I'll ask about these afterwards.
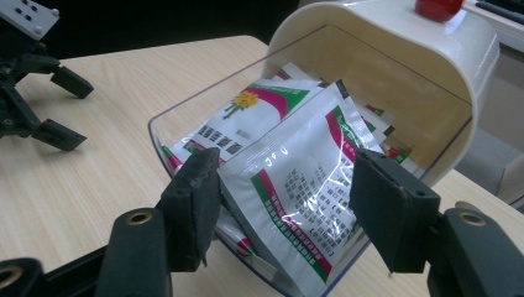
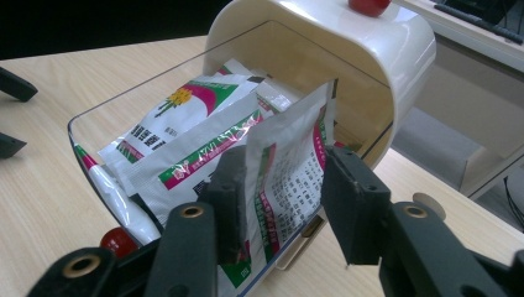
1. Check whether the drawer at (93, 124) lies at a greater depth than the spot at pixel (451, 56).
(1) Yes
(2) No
2
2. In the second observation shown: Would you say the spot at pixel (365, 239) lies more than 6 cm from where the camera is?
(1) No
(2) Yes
2
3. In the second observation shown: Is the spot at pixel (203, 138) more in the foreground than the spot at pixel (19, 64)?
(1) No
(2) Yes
2
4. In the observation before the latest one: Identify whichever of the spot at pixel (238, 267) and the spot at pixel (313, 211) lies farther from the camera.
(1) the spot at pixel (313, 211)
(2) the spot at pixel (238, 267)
2
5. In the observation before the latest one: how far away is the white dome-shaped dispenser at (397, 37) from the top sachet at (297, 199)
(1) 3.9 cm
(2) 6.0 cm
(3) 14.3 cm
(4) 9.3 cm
4
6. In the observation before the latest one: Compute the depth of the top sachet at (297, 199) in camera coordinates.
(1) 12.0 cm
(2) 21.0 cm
1
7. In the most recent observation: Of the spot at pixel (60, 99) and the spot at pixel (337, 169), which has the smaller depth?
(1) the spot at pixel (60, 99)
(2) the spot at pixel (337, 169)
2
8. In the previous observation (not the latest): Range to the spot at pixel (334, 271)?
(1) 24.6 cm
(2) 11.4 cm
2
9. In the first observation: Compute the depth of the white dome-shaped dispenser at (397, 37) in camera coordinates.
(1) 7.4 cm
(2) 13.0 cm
2
